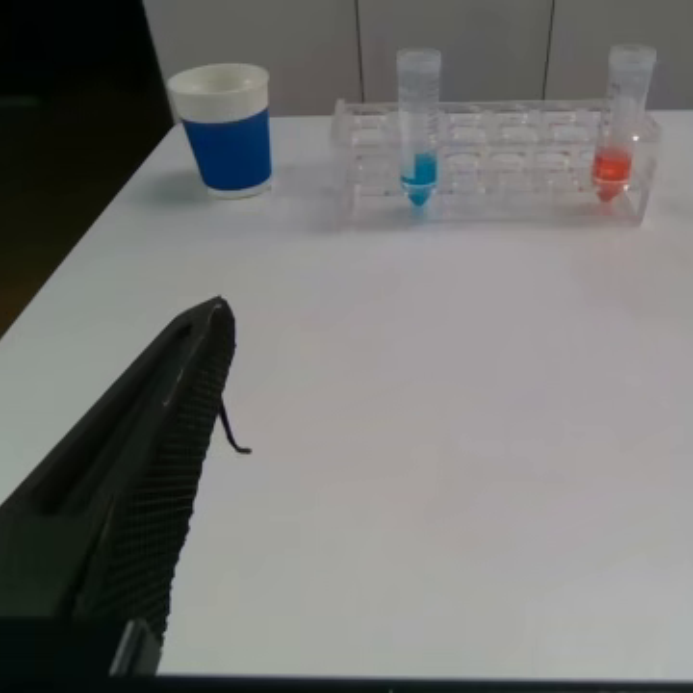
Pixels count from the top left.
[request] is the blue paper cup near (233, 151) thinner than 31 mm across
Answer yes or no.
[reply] no
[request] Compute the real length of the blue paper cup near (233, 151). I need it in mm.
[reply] I'd guess 108 mm.
